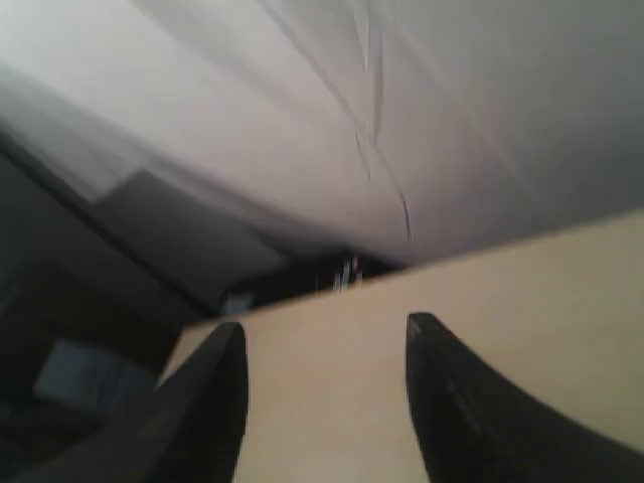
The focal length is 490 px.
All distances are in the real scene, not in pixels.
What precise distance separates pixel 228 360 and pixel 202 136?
0.874m

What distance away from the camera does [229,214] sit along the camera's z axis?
1.263 metres

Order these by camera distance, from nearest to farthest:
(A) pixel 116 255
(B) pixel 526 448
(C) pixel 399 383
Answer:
(B) pixel 526 448, (C) pixel 399 383, (A) pixel 116 255

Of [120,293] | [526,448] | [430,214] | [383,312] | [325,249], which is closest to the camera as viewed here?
[526,448]

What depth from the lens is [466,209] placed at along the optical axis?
35.15 inches

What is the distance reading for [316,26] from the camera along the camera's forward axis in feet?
2.222

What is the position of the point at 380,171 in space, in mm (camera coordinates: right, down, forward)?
(106, -87, 876)

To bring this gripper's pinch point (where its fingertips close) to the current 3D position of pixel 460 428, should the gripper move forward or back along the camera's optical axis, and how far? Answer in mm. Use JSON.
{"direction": "back", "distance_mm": 41}

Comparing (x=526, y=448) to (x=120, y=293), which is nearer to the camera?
(x=526, y=448)

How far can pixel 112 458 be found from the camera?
0.066 meters

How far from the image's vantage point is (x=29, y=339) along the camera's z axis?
1.786m

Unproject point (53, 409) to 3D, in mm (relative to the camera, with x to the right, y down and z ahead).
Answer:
(-891, 630, 1673)

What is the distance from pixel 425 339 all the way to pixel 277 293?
1.348 m

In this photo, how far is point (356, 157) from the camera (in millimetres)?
864

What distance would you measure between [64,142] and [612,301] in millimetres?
1057

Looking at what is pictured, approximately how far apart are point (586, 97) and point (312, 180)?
18.63 inches

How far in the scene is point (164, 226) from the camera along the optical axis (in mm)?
1443

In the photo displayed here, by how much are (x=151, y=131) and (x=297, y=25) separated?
416 mm

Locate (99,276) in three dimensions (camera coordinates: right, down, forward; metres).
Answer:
(-0.846, 0.212, 1.907)

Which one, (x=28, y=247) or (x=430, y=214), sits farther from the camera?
(x=28, y=247)

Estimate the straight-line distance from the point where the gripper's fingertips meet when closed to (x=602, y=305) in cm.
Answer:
56.4

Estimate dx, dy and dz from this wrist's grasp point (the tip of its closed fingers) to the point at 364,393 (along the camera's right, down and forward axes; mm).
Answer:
(61, 214, 591)

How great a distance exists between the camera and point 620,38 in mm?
596

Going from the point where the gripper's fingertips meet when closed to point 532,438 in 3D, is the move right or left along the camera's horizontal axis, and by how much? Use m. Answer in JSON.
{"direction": "right", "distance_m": 0.027}

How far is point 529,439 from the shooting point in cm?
6.6

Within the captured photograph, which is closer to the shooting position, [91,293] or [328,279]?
[328,279]

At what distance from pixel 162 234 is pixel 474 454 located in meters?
1.499
